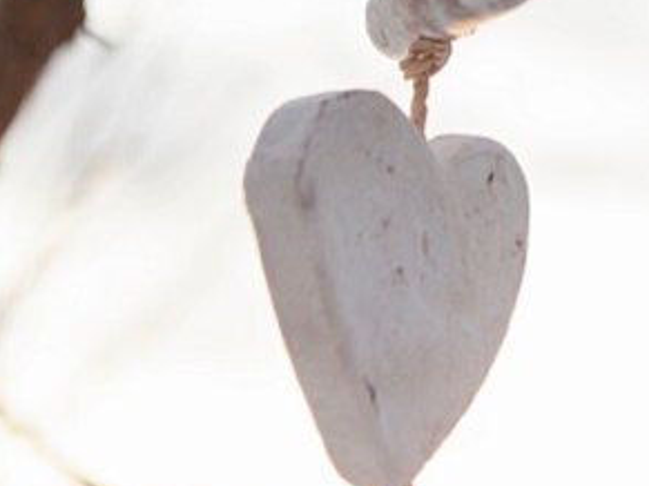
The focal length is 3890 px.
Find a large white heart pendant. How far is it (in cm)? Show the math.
Position in the image: (384, 270)
Edge pixels: (364, 94), (409, 482)
Size in pixels = sqrt((409 - 364)**2 + (482 - 94)**2) = 391 px
True size ~ 7.1 cm
Distance from the camera = focal length * true size / size in pixels = 3890 * 7.1 / 391 = 70.6 cm
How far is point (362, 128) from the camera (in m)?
0.707
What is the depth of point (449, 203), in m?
0.726
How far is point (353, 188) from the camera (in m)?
0.705
